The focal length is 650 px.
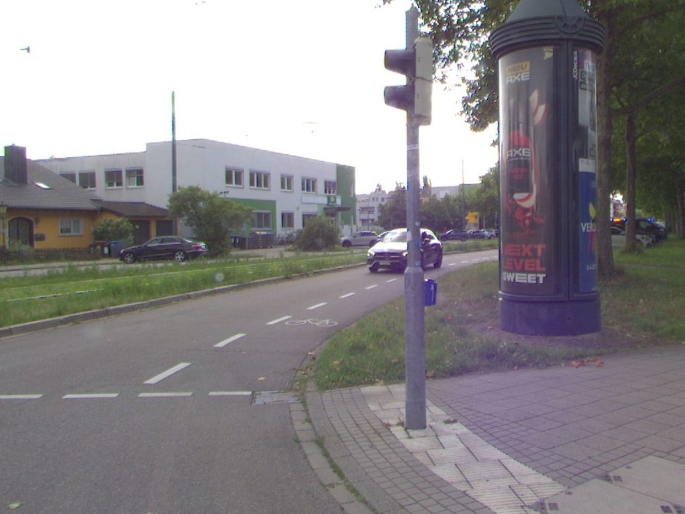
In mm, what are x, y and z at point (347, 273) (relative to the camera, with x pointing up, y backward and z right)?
(-515, -22180, 234)

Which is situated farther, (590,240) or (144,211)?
(144,211)

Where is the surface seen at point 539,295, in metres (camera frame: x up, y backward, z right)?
(-0.53, -9.06, 2.83)

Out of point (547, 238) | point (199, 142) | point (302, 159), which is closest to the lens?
point (547, 238)

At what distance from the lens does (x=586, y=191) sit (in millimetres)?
9017

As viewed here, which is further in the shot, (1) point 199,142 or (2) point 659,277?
(1) point 199,142

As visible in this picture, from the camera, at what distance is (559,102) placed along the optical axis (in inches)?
347

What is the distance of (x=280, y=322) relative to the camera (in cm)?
1115

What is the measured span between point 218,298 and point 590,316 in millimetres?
8413

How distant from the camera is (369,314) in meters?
11.2

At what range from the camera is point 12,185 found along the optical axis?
159 feet

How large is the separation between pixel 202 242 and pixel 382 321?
1394 inches

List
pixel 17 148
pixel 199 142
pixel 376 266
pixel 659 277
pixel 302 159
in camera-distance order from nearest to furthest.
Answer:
pixel 659 277 < pixel 376 266 < pixel 17 148 < pixel 199 142 < pixel 302 159

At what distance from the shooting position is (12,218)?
45937mm

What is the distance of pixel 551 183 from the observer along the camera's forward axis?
893 cm

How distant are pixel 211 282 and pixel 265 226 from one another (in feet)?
163

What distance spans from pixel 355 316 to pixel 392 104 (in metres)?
7.34

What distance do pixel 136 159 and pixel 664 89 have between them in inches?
2092

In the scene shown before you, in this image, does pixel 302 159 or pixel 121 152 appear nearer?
pixel 121 152

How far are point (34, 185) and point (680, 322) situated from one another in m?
48.8

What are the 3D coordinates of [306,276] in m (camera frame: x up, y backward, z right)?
(-0.58, -20.37, -1.05)

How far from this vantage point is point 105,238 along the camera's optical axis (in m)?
45.1

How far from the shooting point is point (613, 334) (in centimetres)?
910
